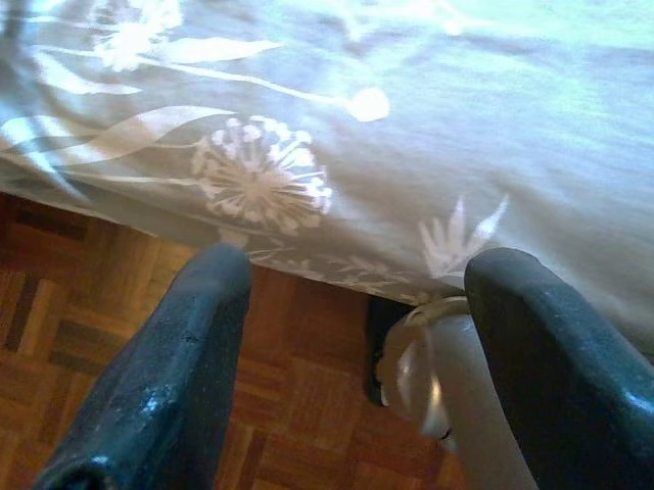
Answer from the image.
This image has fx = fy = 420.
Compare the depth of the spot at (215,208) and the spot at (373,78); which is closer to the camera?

spot at (373,78)

